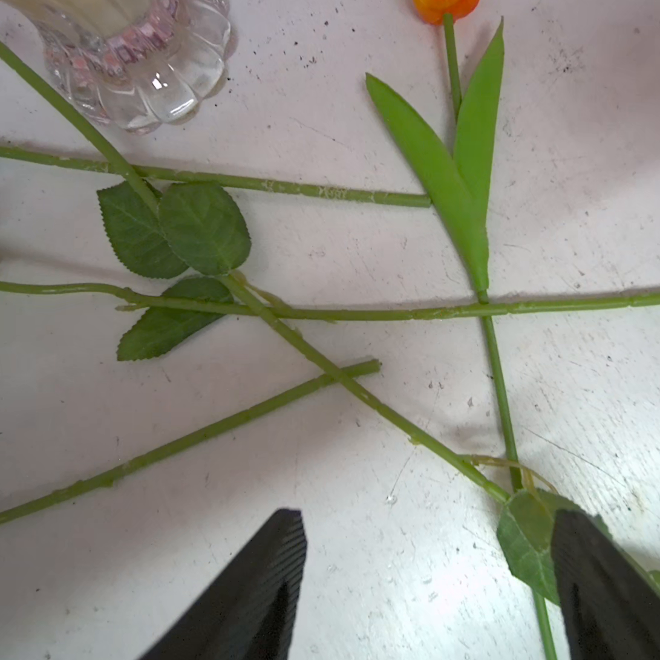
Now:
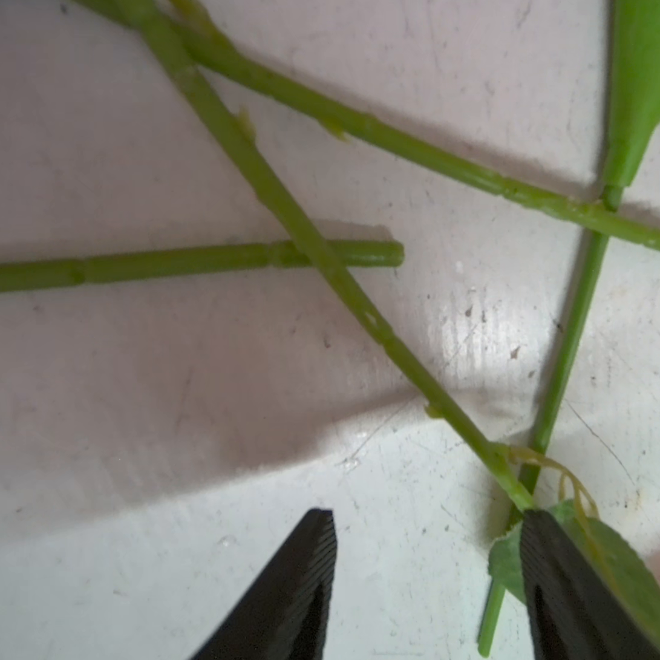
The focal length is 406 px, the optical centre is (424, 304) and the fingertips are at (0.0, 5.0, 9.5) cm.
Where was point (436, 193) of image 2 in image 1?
[391, 330]
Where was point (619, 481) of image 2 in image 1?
[607, 486]
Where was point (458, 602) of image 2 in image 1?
[512, 622]
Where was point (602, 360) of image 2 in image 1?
[536, 391]
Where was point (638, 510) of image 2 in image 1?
[645, 511]
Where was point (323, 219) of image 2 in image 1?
[339, 360]
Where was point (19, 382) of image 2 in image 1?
[229, 477]
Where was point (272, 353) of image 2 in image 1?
[332, 436]
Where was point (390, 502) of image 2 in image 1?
[425, 527]
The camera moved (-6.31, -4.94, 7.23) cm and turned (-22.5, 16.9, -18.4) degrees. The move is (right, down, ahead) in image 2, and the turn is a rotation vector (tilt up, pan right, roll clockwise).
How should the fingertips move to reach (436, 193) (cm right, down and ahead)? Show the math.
Match in image 1: (391, 330)
Lens distortion: small
Without the rotation = (391, 330) rotated by (22.5, -16.9, 18.4) degrees = (279, 128)
Disparity in x = 279 - 436 = -157 px
Pixels from centre = 279 - 424 = -145 px
Depth = (focal length × move right - pixels from centre × move ahead) / disparity = (406 × (-6.31) - (-145) × 7.23) / (-157) = (-2561.86 - (-1048.35)) / (-157) = -1513.51 / (-157) = 9.6 cm
Right of the camera = (x - centre x) × depth / focal length = (436 - 424) × 9.6 / 406 = 0.3 cm
Down from the camera = (y - centre y) × depth / focal length = (193 - 304) × 9.6 / 406 = -2.6 cm
Offset = (right, down, depth) - fingertips = (0.3, -2.6, 9.6) - (0.0, 5.0, 9.5) = (0.3, -7.6, 0.1) cm
Between the fingers? no
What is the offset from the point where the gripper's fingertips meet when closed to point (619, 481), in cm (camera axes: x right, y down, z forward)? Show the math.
Match in image 1: (607, 486)
Lens distortion: small
Without the rotation = (607, 486) rotated by (22.5, -16.9, 18.4) degrees = (435, 334)
Disparity in x = 435 - 619 = -184 px
Pixels from centre = 435 - 424 = 11 px
Depth = (focal length × move right - pixels from centre × move ahead) / disparity = (406 × (-6.31) - 11 × 7.23) / (-184) = (-2561.86 - 79.53) / (-184) = -2641.39 / (-184) = 14.4 cm
Right of the camera ≈ 6.9 cm
Down from the camera ≈ 5.9 cm
Offset = (right, down, depth) - fingertips = (6.9, 5.9, 14.4) - (0.0, 5.0, 9.5) = (6.9, 0.9, 4.9) cm
Between the fingers? no
